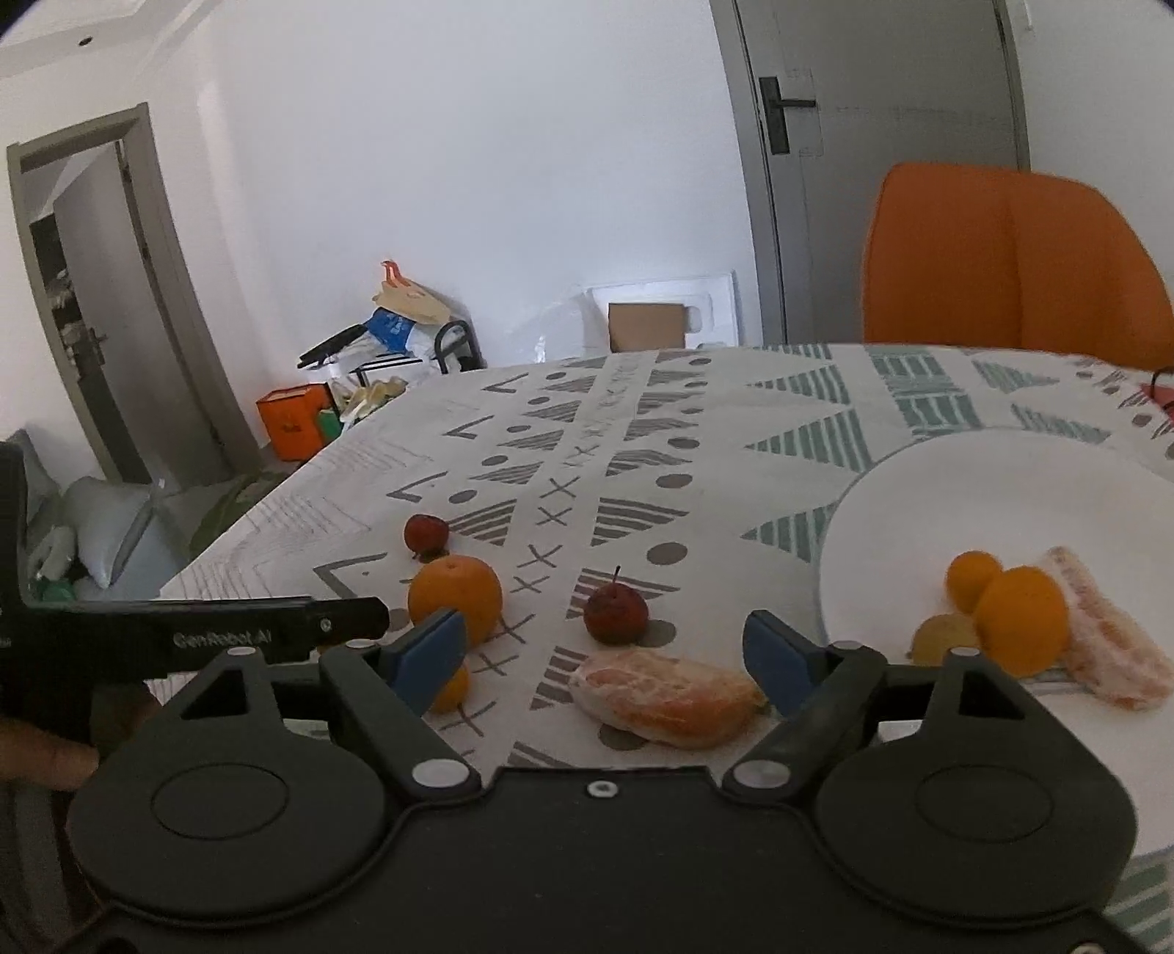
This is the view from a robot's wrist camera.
Do you know how wide the stemmed red fruit is?
26 millimetres
How far is it from the orange chair seen at x=1012, y=257 over to the stemmed red fruit seen at x=614, y=613?
683 millimetres
As seen in the photo, which lies farther from the camera: the stemmed red fruit or the orange chair?
the orange chair
So how far away from us is the white plate in this picture?
200 millimetres
